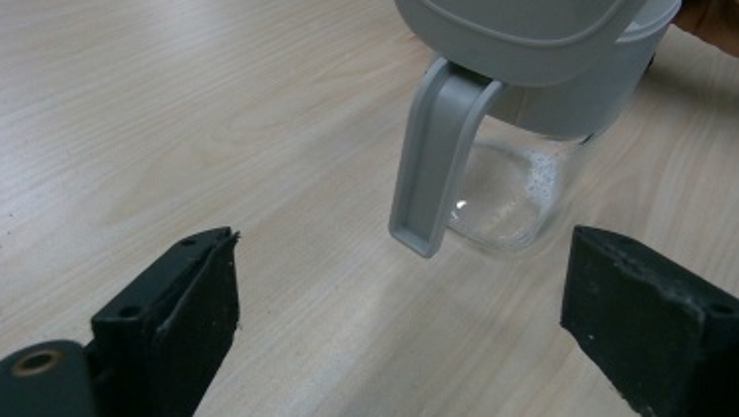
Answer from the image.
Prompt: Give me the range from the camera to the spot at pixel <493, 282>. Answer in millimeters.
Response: That's 192 mm.

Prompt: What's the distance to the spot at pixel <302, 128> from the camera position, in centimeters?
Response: Its depth is about 26.2 cm.

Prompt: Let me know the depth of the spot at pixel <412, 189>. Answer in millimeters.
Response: Looks like 159 mm.

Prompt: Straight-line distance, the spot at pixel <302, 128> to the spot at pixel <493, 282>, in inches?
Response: It's about 5.7 in.

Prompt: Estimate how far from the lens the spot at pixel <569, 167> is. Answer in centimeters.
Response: It's 24.9 cm away.

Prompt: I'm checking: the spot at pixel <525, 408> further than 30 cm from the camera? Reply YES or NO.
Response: NO

